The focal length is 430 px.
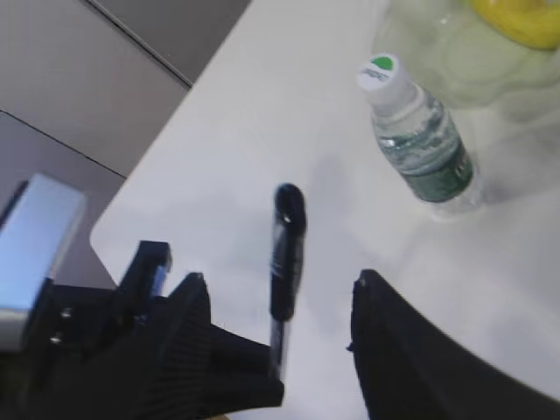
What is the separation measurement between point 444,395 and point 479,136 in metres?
0.42

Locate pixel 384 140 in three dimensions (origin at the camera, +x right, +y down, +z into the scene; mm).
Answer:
(81, -42, 340)

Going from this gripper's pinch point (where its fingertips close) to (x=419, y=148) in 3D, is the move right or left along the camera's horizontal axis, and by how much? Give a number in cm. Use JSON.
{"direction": "right", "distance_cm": 10.8}

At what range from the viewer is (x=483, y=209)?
1.317 feet

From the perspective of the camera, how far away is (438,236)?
41.4 centimetres

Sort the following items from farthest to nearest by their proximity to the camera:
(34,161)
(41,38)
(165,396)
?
1. (34,161)
2. (41,38)
3. (165,396)

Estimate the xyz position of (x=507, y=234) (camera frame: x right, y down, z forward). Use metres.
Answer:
(0.198, 0.036, 0.380)

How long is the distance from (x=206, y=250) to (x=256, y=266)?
9.8 centimetres

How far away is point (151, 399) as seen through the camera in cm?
7.1

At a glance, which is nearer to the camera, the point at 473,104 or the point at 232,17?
the point at 473,104

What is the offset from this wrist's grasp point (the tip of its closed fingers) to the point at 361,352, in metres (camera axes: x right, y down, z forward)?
(0.021, 0.014, -0.014)

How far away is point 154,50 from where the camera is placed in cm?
127.2

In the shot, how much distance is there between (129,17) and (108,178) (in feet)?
1.79

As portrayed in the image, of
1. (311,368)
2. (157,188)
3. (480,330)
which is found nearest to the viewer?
(480,330)

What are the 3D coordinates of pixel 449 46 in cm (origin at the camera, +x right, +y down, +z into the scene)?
(19.4, -17.0, 50.1)

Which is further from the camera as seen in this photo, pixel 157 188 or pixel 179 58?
pixel 179 58

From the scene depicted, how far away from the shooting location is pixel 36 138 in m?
1.29

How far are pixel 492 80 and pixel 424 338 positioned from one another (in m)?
0.44

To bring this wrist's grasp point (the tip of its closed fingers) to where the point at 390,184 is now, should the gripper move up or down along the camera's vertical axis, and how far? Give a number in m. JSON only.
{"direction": "up", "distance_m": 0.036}

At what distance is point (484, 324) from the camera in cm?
36.0

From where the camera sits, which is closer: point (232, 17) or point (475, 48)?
point (475, 48)

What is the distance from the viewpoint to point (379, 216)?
1.510 feet

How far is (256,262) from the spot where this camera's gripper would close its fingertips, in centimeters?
41.6

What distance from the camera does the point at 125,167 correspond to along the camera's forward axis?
1478mm

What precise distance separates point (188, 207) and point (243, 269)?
170mm

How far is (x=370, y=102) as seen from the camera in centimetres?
31.6

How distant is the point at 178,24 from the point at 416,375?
137.8 cm
